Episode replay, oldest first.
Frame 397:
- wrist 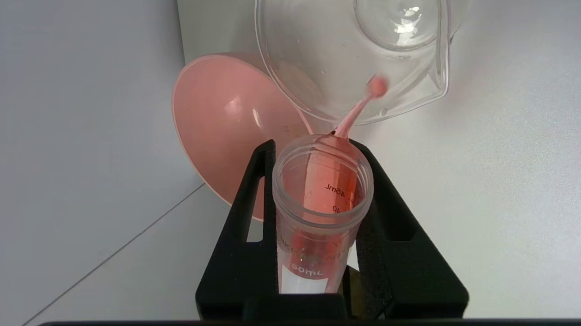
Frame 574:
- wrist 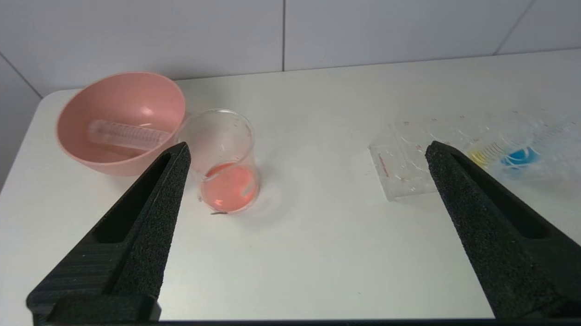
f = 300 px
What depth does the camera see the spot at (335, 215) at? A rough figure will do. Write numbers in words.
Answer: three hundred seventy-eight millimetres
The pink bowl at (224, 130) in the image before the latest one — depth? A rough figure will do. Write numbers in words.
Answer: three hundred millimetres
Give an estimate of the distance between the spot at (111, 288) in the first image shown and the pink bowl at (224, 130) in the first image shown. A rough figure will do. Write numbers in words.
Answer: two hundred fifty-two millimetres
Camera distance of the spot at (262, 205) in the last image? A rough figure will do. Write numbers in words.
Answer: three hundred eighty-three millimetres
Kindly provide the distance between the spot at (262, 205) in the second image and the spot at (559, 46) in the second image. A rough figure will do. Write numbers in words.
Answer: six hundred twenty-one millimetres
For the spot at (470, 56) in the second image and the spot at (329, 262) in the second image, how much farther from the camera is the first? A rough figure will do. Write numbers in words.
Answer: one hundred ninety-seven millimetres
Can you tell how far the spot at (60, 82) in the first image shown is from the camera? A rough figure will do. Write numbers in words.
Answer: two hundred thirty-one millimetres
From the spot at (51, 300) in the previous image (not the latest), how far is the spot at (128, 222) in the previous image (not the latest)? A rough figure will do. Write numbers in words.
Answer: one hundred two millimetres
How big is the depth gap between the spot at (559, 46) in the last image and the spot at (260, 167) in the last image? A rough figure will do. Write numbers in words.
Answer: one hundred thirty-nine millimetres
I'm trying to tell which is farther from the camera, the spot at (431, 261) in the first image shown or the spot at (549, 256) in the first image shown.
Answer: the spot at (549, 256) in the first image shown
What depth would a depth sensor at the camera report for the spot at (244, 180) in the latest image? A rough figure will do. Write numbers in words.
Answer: three hundred eighty-one millimetres
